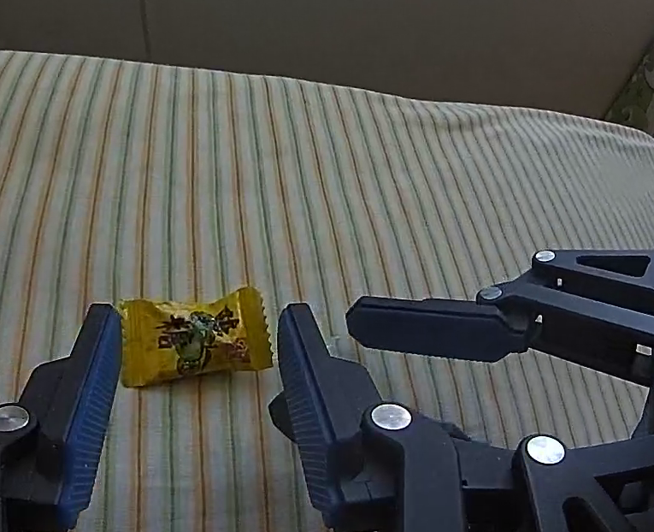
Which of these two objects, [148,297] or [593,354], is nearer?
[593,354]

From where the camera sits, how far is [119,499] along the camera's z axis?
0.129 m

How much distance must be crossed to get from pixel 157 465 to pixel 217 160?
5.02 inches

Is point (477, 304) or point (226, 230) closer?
point (477, 304)

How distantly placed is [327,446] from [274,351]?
0.099 metres

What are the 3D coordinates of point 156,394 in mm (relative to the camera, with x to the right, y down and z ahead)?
(-50, 40, 151)

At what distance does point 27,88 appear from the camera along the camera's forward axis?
198 millimetres

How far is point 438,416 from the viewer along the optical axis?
0.597 feet

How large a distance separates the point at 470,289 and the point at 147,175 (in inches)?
5.65

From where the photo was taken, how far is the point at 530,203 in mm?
274

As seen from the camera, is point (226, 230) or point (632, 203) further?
point (632, 203)

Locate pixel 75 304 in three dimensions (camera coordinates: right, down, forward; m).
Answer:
(-0.080, 0.014, 0.156)

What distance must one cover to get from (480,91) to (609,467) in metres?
0.774

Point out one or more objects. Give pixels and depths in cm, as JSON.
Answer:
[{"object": "striped bed", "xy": [380, 197], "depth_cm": 23.6}, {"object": "yellow candy", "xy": [193, 342], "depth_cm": 15.6}]

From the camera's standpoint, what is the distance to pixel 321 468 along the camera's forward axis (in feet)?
0.264

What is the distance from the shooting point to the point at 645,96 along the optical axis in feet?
2.685

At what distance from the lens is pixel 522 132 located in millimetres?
314

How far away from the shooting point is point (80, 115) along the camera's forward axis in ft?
0.650
